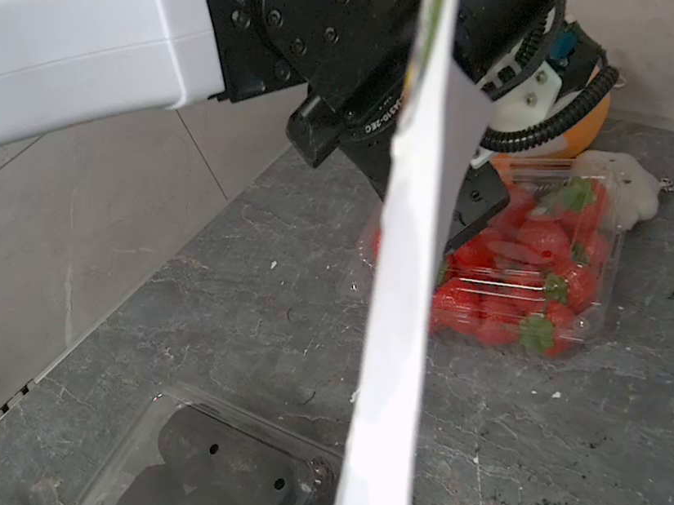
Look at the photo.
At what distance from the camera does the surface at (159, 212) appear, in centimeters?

76.3 cm

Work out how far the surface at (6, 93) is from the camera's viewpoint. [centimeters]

20.0 cm

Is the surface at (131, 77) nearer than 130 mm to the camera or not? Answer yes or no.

No

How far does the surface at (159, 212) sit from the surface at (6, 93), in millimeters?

577 mm

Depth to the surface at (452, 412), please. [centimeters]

43.2 cm

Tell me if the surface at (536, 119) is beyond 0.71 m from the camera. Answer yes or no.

No

